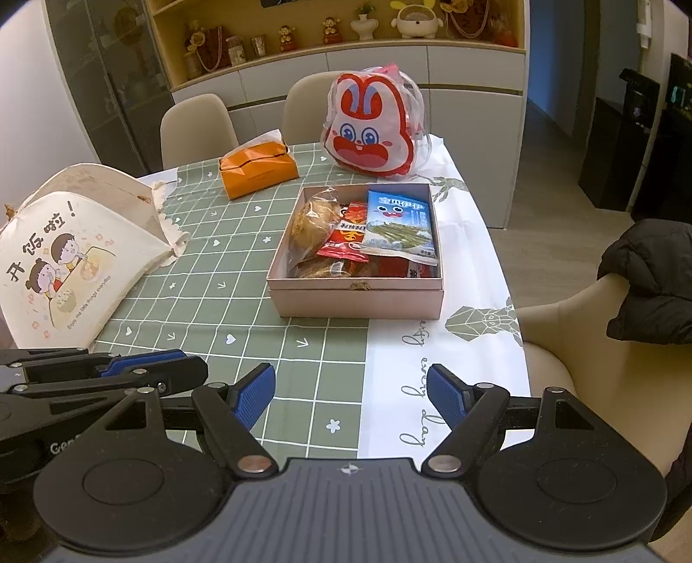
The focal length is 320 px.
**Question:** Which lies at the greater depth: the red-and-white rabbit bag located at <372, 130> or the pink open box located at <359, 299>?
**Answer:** The red-and-white rabbit bag.

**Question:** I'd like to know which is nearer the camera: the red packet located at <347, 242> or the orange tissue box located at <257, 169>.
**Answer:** The red packet.

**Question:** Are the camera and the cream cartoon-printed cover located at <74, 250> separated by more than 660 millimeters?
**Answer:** No.

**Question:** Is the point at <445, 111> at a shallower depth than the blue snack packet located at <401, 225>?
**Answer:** No.

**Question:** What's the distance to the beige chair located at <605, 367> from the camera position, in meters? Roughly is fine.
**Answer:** 0.44 meters.

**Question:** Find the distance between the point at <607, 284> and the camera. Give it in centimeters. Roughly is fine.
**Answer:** 47 centimeters.

